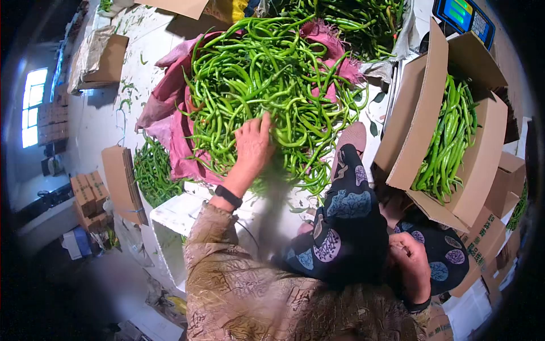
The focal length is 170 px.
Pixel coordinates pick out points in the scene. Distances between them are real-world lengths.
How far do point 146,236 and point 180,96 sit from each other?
120.1 cm

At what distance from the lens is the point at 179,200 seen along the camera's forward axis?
70.9 cm

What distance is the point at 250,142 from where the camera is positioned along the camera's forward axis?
40.6 cm

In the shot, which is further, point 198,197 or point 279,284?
point 198,197

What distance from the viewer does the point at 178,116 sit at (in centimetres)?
65.3

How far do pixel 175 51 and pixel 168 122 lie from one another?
32.7 cm

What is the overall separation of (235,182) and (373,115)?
1.678 ft

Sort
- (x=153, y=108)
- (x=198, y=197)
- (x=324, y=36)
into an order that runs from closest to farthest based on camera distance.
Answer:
(x=324, y=36) → (x=153, y=108) → (x=198, y=197)

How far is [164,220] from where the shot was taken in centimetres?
54.7

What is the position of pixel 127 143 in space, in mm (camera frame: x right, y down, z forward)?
(-998, -115, 876)

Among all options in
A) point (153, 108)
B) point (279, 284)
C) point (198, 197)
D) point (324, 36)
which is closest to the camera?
point (279, 284)

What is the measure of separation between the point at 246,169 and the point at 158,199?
0.759 m

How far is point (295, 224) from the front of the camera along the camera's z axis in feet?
2.155

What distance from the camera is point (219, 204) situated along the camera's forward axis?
1.130 feet

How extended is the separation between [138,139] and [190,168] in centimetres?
49.8

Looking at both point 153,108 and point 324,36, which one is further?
point 153,108

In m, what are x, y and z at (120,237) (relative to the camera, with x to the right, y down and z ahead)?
(-1.821, 0.917, 1.311)

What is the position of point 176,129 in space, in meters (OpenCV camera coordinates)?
(-0.417, -0.134, 0.662)

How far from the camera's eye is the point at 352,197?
9.84 inches

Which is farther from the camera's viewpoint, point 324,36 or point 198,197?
point 198,197

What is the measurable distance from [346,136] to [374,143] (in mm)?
120

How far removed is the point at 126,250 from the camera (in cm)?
134.7

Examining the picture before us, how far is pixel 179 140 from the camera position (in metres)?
0.659
